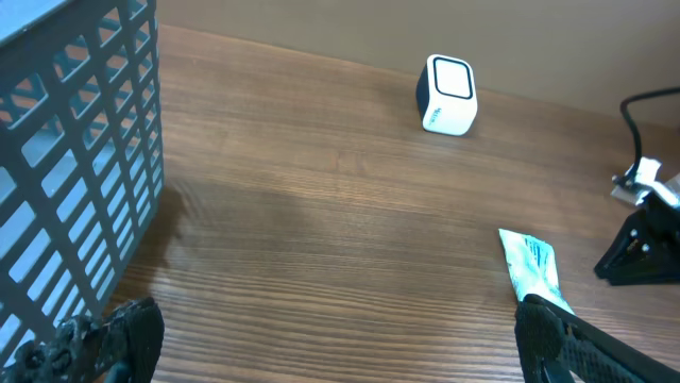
As far as I can tell, the surface at [541, 130] is 70 centimetres from the camera.
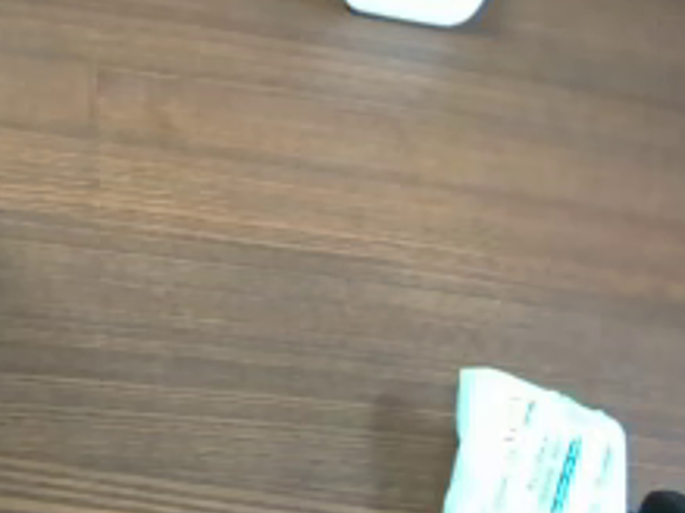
As far as I can tell, the surface at [120, 229] is 45 centimetres from the camera.
